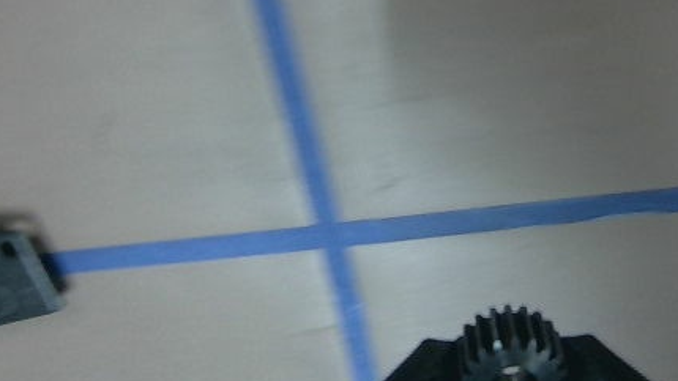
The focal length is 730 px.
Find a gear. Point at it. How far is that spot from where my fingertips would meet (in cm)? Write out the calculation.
Where the fingertips would meet: pixel (505, 365), depth ≈ 16.0 cm
Gear: pixel (495, 353), depth ≈ 14.1 cm
Ahead = object depth − fingertip depth = 14.1 − 16.0 = -1.9 cm
Right of the fingertips ≈ -0.3 cm
Down from the fingertips ≈ -0.9 cm
Distance = √(ahead² + right² + down²) = √((-1.9)² + (-0.3)² + (-0.9)²) = 2.1 cm
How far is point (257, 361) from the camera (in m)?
0.290
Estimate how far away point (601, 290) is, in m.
0.278
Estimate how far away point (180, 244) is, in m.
0.273
